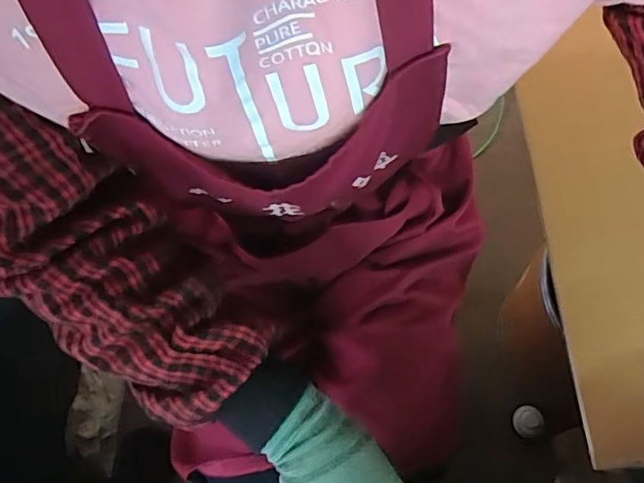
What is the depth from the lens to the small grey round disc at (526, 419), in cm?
129.2
